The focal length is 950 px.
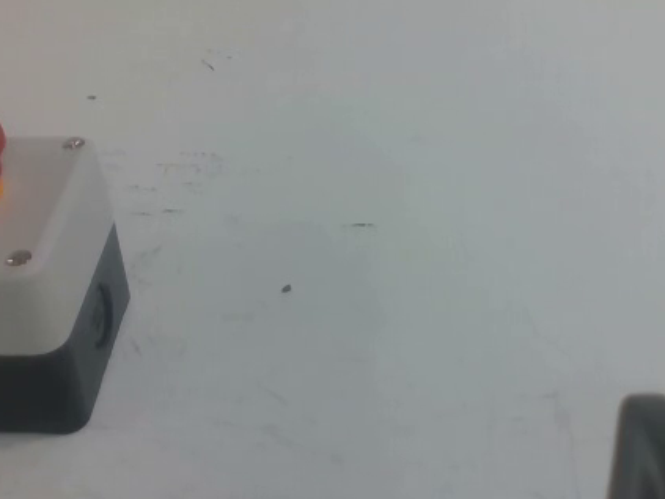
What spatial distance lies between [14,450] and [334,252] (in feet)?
0.437

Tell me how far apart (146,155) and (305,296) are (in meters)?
0.121

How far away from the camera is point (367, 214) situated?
14.72 inches

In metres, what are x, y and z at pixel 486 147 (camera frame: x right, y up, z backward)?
(0.065, 0.043, -0.407)

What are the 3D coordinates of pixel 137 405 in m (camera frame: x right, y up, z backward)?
(-0.062, -0.050, -0.301)

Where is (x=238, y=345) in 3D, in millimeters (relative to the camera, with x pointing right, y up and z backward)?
(-32, -33, -320)

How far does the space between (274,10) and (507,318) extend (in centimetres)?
26.7

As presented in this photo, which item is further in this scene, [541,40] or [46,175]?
[541,40]

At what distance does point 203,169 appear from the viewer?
0.405 meters

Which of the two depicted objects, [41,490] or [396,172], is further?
[396,172]

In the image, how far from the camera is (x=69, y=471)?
0.281m

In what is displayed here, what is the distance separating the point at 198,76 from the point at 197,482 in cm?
24.8

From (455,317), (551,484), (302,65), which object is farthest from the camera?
(302,65)

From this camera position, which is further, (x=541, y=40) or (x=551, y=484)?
(x=541, y=40)

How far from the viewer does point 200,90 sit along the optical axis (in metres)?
0.457

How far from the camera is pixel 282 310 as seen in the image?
0.332 meters

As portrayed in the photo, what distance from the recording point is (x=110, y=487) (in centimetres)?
27.6

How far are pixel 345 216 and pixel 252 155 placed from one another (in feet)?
0.202

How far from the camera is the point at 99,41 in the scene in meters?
0.502

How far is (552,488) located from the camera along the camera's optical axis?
0.268 metres

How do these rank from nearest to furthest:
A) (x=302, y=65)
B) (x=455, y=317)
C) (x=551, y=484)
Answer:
(x=551, y=484)
(x=455, y=317)
(x=302, y=65)

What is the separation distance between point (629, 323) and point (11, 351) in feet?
0.646

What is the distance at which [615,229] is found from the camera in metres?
0.359
